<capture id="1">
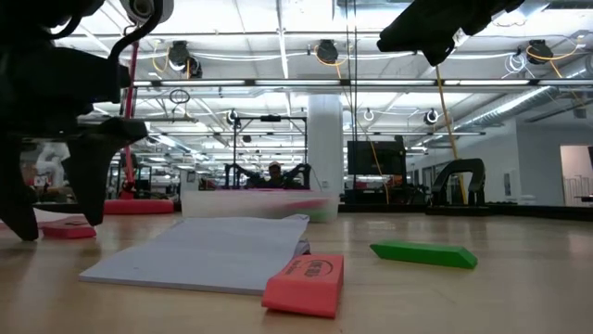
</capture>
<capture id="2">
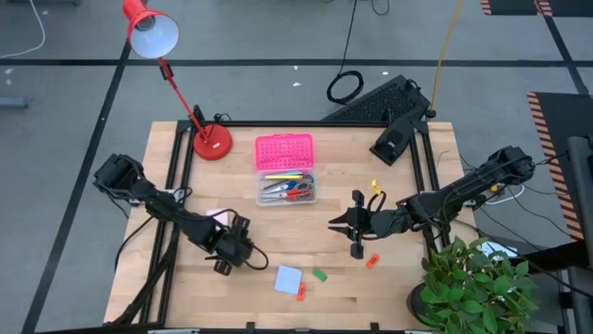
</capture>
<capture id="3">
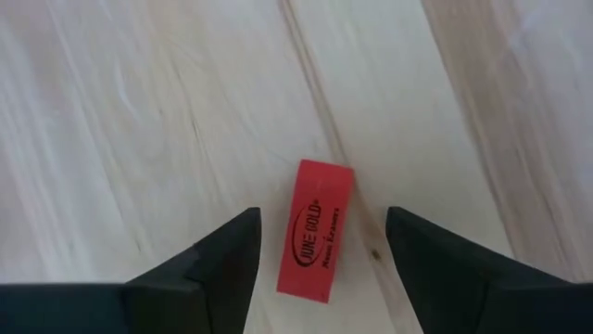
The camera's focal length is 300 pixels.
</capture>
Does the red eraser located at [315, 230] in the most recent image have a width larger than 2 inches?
no
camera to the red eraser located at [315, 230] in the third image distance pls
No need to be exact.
4 inches
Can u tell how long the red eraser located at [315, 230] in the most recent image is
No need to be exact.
2 inches
